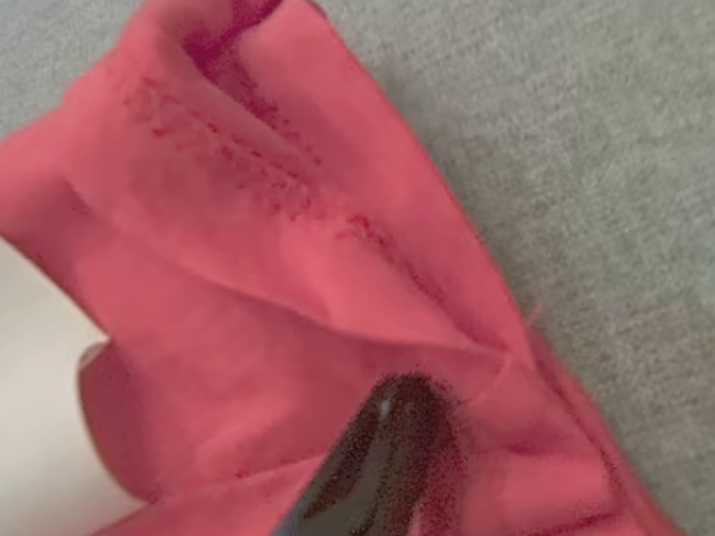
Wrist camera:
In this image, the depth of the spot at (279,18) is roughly 12.5 centimetres.
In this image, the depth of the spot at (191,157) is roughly 10.9 centimetres.
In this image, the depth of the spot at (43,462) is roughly 10.9 centimetres.
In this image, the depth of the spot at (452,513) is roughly 9.8 centimetres.
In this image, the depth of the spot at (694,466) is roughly 8.9 centimetres.
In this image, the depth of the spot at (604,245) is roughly 10.7 centimetres.
